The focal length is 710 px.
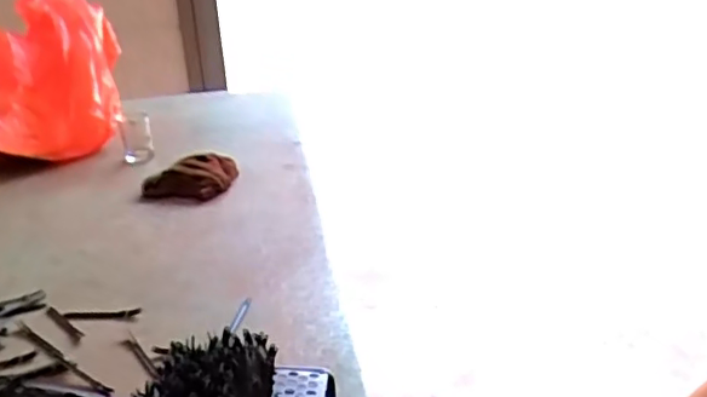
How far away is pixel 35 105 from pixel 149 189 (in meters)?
0.296

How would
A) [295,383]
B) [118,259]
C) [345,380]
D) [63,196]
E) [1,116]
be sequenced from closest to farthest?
1. [295,383]
2. [345,380]
3. [118,259]
4. [63,196]
5. [1,116]

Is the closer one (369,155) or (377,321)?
(369,155)

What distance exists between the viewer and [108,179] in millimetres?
1056

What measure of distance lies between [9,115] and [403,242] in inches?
31.45

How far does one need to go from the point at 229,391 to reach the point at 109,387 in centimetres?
23.5

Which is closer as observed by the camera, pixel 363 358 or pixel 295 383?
pixel 295 383

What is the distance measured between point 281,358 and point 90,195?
0.449 m

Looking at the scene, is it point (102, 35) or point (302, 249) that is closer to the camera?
point (302, 249)

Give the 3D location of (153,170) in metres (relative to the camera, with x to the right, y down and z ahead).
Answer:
(-0.317, -0.045, 1.109)

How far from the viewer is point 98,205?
0.977 m

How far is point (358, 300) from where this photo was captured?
1.691 metres

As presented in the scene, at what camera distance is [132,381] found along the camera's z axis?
2.220 ft

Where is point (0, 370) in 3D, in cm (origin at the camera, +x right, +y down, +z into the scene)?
(-35.4, 17.3, 69.0)

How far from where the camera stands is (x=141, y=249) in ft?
2.962

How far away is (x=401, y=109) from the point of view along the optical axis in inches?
41.00

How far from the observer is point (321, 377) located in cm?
58.1

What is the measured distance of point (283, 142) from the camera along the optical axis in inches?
45.76

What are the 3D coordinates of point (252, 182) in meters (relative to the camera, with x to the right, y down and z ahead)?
(-0.149, -0.024, 1.036)

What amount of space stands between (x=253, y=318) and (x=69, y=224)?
0.334m

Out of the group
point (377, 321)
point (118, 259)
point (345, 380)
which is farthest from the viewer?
point (377, 321)

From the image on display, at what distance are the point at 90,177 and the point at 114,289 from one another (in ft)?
0.965

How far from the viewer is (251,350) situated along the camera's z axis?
1.752ft
